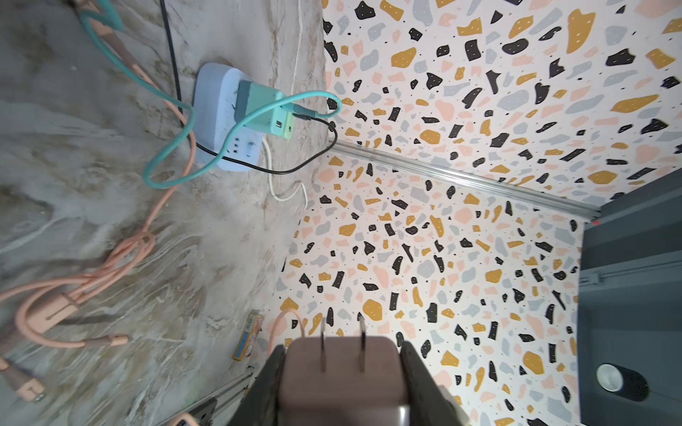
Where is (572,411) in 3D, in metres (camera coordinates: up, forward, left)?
(-0.520, 0.697, -0.689)

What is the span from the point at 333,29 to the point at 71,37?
0.543 m

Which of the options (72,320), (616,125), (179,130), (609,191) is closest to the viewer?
(72,320)

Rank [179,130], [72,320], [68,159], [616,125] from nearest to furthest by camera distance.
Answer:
1. [68,159]
2. [72,320]
3. [179,130]
4. [616,125]

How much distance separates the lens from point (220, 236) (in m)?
0.338

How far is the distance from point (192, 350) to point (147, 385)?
0.233 ft

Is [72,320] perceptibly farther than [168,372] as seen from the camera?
No

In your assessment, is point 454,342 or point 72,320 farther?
point 454,342

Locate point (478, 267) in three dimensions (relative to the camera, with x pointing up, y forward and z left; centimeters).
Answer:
(-14.5, 80.2, -47.4)

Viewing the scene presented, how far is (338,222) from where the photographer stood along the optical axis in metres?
0.817

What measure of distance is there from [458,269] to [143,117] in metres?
0.855

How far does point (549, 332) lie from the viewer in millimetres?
759

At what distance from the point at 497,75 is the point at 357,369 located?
0.689 meters

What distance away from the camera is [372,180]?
870 millimetres

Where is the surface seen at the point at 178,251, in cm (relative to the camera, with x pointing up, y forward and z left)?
(-3.1, 26.6, 17.6)

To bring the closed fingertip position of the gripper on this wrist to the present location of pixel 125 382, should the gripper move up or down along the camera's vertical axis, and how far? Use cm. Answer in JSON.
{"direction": "down", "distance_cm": 10.1}

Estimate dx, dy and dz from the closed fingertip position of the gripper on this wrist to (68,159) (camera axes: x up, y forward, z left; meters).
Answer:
(0.087, 0.055, 0.169)

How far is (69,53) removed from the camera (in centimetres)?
13.8

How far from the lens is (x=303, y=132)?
1.825ft

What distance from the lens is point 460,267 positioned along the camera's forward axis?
799 mm

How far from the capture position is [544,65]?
0.501m

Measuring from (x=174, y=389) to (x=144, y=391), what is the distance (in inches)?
2.49

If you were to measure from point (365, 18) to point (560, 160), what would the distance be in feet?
2.179

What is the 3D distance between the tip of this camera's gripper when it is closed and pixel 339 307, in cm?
67.4

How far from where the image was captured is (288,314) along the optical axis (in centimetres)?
72.4

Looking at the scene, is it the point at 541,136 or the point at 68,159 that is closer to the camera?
the point at 68,159

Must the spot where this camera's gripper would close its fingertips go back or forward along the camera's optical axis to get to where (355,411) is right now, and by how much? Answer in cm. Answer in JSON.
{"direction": "back", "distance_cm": 2.7}
